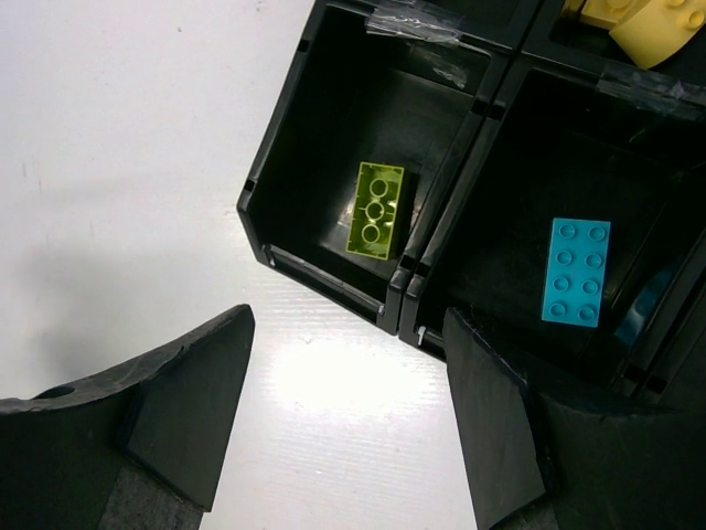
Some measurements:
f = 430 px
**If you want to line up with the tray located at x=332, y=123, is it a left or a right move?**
left

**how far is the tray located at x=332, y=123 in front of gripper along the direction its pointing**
~0.192 m

